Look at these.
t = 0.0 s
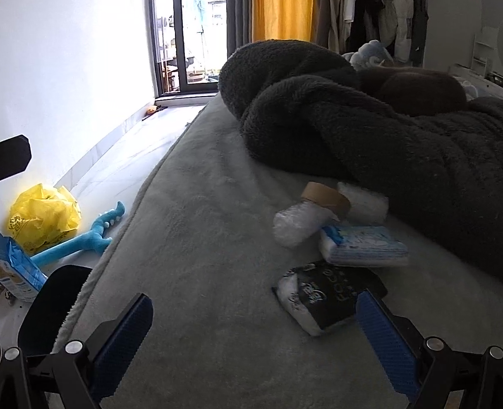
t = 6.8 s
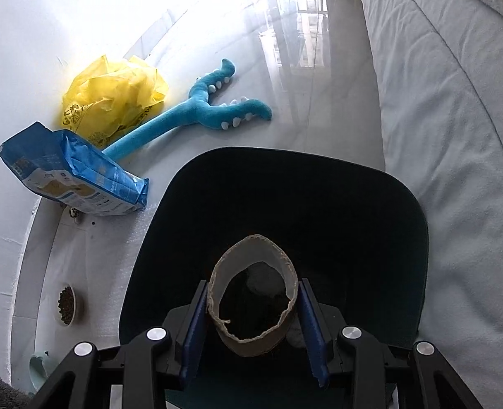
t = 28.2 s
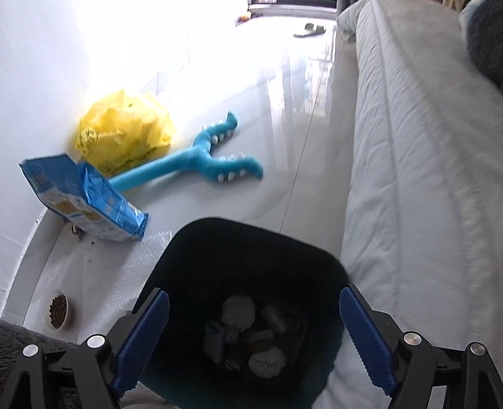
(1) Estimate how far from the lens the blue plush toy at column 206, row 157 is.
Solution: 0.702 metres
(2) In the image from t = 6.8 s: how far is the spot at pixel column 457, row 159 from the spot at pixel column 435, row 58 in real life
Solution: 0.092 metres
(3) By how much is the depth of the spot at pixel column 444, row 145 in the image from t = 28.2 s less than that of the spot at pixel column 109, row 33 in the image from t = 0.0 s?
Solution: 1.084 metres
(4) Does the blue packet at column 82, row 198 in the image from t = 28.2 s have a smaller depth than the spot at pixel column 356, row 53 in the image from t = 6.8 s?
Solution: yes
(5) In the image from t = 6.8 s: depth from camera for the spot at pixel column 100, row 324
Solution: 0.475 metres
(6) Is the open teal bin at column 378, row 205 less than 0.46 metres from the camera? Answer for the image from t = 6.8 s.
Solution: yes
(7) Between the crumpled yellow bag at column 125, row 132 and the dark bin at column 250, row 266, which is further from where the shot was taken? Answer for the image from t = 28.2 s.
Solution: the crumpled yellow bag
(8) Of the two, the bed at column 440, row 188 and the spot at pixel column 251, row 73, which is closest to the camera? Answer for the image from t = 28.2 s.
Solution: the bed at column 440, row 188
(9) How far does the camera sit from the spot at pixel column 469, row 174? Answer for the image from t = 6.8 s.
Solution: 0.102 metres
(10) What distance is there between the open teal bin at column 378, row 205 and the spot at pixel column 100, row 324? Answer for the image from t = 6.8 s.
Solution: 0.613 metres
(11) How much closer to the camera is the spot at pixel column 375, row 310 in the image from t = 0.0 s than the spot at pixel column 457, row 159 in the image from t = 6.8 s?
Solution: 0.027 metres
